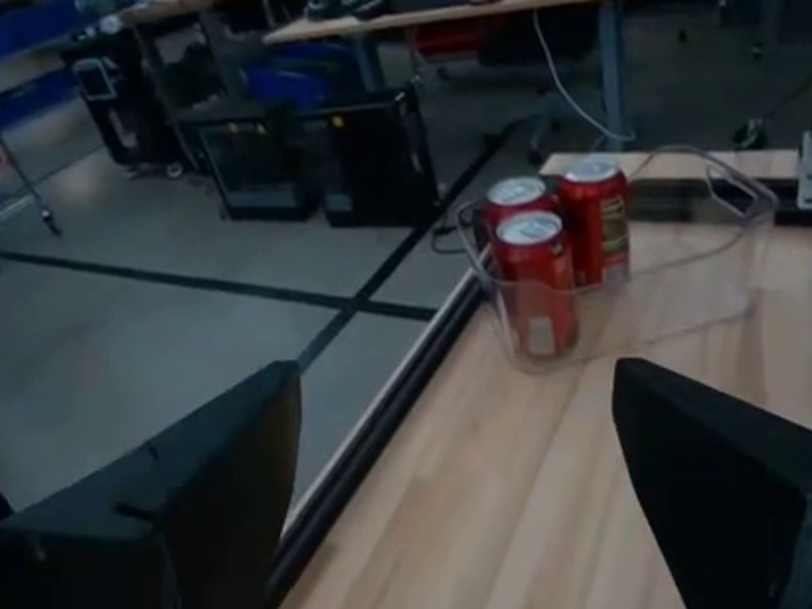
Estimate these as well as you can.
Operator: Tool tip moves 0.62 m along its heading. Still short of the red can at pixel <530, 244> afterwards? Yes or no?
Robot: no
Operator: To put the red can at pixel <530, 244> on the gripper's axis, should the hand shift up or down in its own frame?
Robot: down
